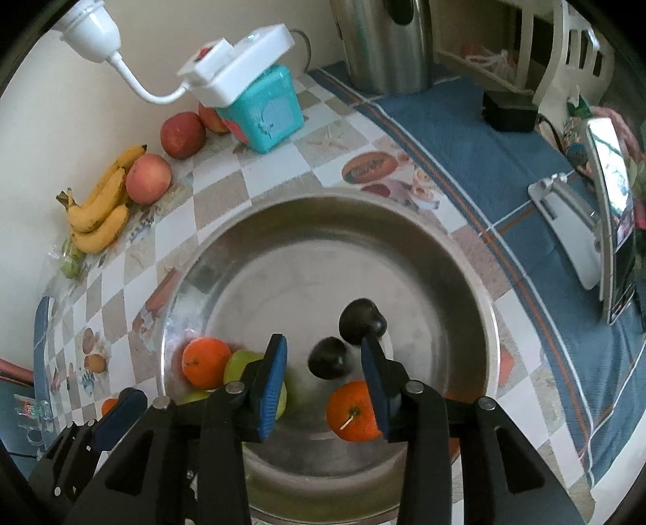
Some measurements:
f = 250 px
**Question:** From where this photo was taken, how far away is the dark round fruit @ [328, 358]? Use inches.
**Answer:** 5.3 in.

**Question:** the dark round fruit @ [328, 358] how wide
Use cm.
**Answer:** 2.5 cm.

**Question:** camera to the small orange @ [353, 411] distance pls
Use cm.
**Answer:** 11.7 cm.

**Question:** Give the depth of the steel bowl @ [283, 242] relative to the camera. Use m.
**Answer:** 0.189 m.

